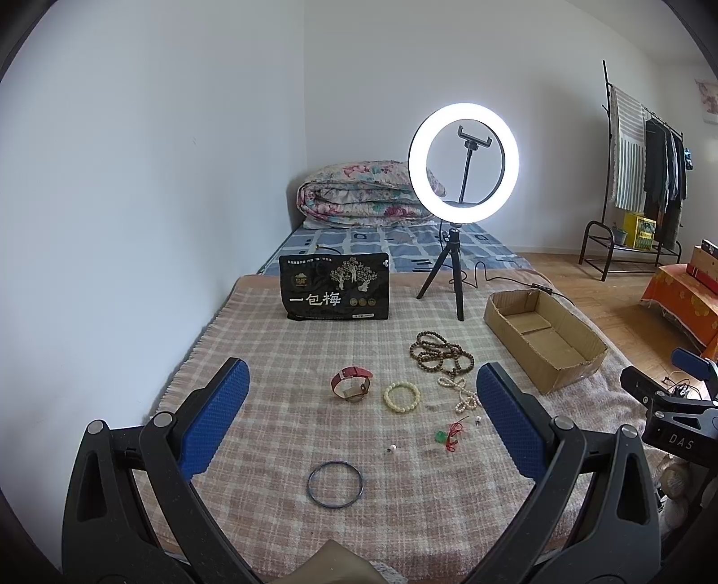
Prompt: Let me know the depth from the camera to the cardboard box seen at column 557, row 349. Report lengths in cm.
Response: 45.1 cm

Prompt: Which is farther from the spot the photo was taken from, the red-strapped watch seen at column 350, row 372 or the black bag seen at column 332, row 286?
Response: The black bag

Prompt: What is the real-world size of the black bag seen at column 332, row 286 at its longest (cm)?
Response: 23.4 cm

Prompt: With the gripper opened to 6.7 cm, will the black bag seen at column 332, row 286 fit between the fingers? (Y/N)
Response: N

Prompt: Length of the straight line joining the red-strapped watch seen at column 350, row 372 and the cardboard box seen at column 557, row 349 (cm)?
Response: 42.3 cm

